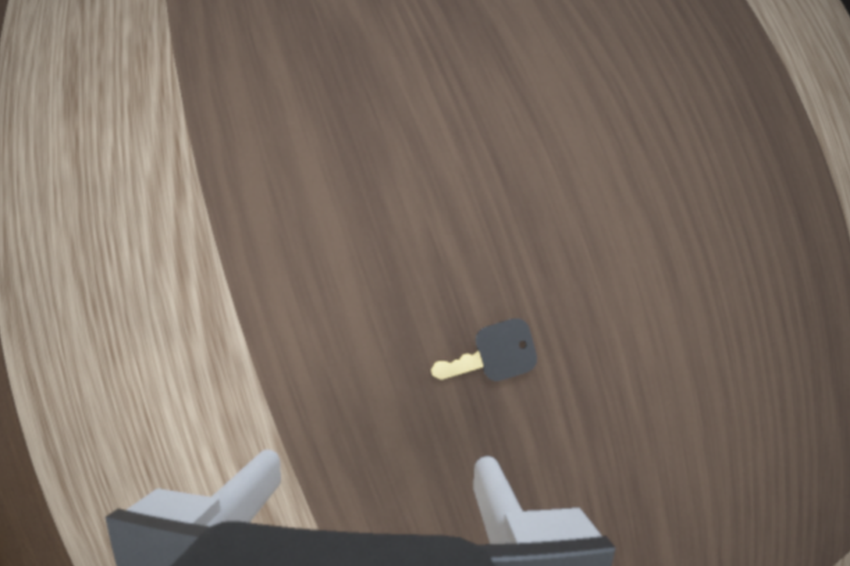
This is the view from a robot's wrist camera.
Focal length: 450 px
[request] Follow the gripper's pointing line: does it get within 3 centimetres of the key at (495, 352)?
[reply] No.
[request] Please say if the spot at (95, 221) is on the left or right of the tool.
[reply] Left.
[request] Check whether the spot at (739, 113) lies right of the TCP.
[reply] Yes.
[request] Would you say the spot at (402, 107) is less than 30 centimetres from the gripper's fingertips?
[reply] Yes.
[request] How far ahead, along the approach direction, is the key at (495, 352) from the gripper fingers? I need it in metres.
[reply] Roughly 0.060 metres.
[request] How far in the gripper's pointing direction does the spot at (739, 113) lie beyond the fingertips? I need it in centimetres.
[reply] Roughly 6.2 centimetres.
